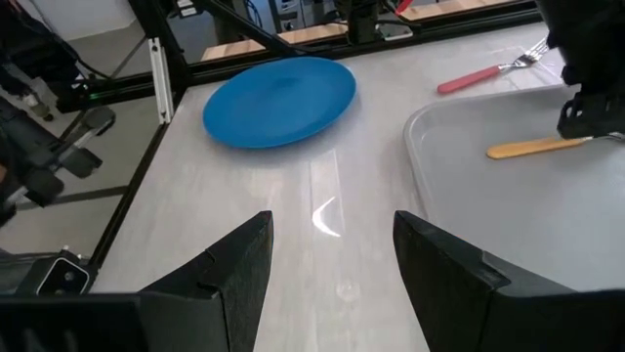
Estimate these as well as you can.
[request] Who's closer to the camera, the handle near (x=531, y=147) or the spot at pixel (x=433, y=276)?
[reply] spot at pixel (x=433, y=276)
[request] In terms of distance to the camera, which is greater: the spot at pixel (x=265, y=253) or the spot at pixel (x=92, y=103)?
[reply] spot at pixel (x=92, y=103)
[request] Kindly provide the distance between the spot at pixel (x=311, y=299) and the spot at pixel (x=560, y=169). In metres, please.
[reply] 0.291
